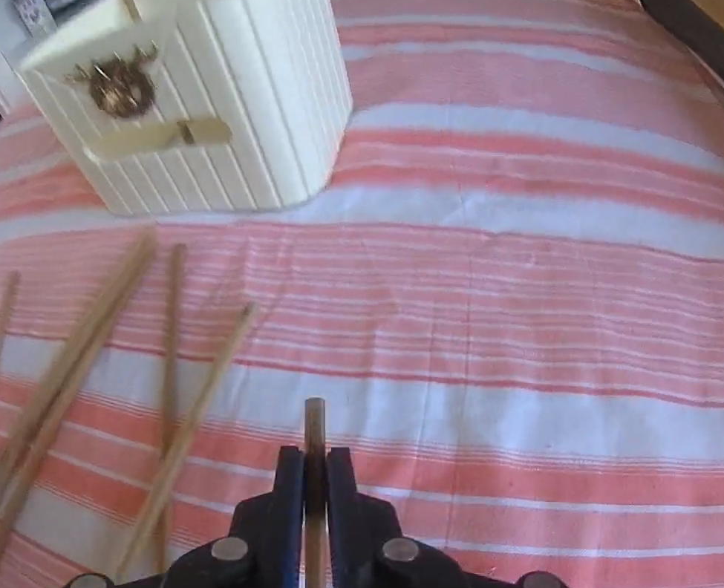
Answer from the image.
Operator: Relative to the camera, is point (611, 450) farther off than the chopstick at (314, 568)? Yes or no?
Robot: Yes.
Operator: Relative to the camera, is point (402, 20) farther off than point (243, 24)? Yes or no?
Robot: Yes.
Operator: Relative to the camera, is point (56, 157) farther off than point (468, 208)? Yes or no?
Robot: Yes.
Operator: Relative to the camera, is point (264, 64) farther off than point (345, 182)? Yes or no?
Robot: No.
